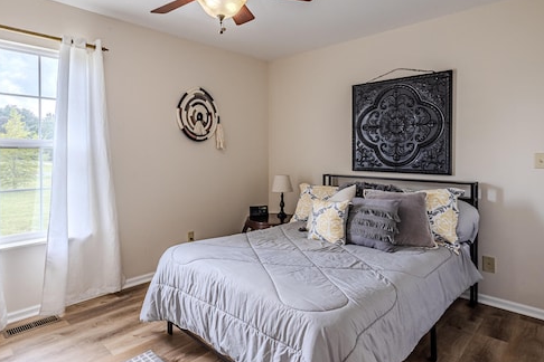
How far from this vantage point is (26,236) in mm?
2574

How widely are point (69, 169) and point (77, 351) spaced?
1309 millimetres

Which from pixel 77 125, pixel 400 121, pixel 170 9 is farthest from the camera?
pixel 400 121

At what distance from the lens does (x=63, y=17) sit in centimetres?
258

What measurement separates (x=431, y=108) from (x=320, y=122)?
1.15m

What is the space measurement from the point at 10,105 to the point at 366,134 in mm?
3064

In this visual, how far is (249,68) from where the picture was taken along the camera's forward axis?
4156 mm

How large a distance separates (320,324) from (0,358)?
1.99 metres

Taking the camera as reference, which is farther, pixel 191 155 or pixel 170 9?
pixel 191 155

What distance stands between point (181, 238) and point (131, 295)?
76cm

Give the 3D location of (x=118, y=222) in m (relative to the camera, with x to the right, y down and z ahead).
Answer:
(-1.35, 0.37, 3.00)

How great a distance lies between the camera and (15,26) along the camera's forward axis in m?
2.34

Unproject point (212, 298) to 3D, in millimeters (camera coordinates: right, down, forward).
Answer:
(-335, 647, 1950)

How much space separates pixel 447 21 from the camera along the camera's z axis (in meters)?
3.06

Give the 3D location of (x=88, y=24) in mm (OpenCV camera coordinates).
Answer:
(-1514, -1299, 2732)

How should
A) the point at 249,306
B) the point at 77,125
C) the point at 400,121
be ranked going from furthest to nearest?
the point at 400,121 → the point at 77,125 → the point at 249,306

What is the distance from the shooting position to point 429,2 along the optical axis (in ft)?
9.14

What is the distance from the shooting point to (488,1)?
2.81 meters

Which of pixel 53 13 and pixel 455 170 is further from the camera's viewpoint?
pixel 455 170

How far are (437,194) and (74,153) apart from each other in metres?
2.84

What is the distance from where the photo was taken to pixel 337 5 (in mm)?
2758

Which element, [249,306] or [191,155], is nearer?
[249,306]

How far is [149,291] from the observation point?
2.36m
